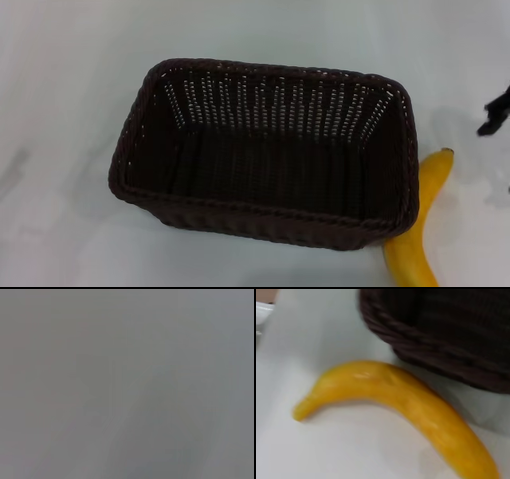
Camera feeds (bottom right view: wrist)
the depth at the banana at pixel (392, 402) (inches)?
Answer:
9.5 in from the camera.
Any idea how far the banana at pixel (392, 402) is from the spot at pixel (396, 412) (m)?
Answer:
Close to 0.023 m.
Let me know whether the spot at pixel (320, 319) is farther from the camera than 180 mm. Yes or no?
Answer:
yes
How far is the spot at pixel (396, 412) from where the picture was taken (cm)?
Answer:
Depth: 26.2 cm.
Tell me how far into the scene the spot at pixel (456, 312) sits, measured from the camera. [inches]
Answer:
The depth is 10.8 in.
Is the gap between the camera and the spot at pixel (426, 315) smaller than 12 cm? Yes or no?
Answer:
no
